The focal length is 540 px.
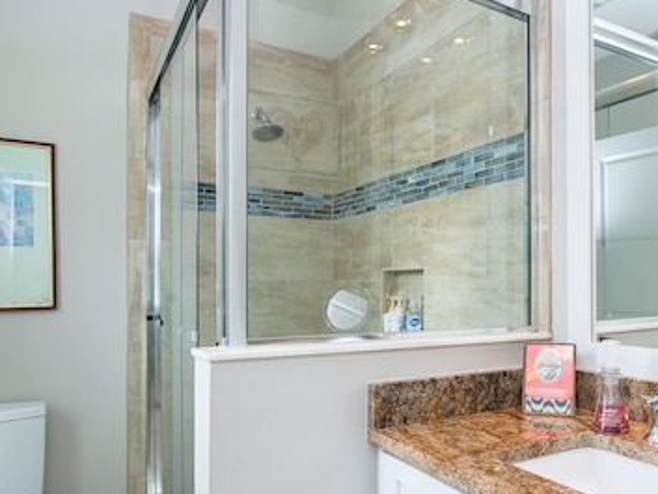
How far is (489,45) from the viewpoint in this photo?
1.66 meters

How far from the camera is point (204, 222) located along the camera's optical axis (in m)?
1.53

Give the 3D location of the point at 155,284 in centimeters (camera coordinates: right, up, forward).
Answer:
(-68, -16, 237)

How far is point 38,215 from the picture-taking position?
2.34 metres

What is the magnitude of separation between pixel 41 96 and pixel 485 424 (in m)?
2.11

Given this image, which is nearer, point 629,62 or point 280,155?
point 629,62

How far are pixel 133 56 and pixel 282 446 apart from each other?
6.37 feet

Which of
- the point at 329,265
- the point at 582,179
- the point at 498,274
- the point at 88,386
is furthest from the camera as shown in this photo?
the point at 88,386

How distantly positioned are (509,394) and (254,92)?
97cm

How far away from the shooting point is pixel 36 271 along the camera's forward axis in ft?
7.62

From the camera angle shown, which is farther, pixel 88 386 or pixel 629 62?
pixel 88 386

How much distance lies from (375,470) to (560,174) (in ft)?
2.97

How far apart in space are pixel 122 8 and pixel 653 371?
2.44m

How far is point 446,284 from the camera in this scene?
1.73m

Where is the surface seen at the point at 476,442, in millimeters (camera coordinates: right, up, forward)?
(298, -396, 1041)

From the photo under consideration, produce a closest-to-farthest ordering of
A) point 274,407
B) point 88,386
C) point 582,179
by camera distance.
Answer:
point 274,407
point 582,179
point 88,386

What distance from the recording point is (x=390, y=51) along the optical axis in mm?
2083

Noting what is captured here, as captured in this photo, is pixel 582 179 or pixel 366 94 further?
pixel 366 94

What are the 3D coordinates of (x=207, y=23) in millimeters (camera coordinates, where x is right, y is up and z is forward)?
(-288, 558, 1502)

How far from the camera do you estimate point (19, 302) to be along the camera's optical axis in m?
2.30

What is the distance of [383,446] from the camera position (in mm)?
1127

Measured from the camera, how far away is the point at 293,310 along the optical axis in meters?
1.42

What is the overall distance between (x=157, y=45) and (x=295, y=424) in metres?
1.93
